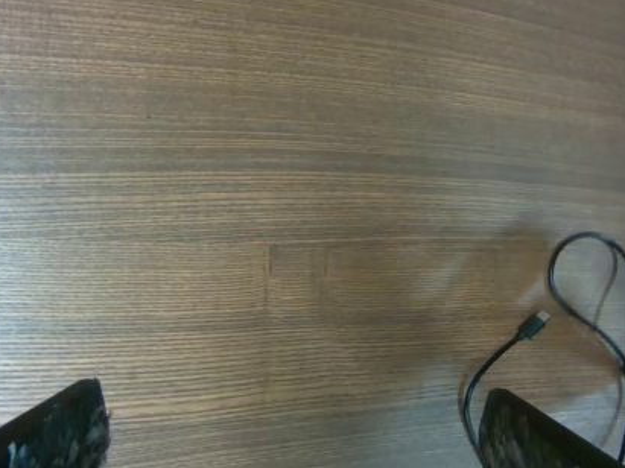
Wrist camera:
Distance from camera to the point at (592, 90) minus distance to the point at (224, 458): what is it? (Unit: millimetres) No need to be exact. Roughly 137 mm farther from the camera.
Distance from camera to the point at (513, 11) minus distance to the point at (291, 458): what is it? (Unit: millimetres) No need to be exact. Roughly 106 mm farther from the camera.
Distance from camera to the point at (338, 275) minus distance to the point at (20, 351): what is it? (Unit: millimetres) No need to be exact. Roughly 65 mm farther from the camera.
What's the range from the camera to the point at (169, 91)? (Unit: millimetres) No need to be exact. Its depth is about 295 mm.
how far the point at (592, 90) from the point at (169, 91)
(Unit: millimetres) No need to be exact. Best guess: 342 mm.
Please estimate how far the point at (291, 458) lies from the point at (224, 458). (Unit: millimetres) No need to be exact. Somewhere around 40 mm.
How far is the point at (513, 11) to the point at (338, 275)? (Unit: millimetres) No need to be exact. 263 mm or so.
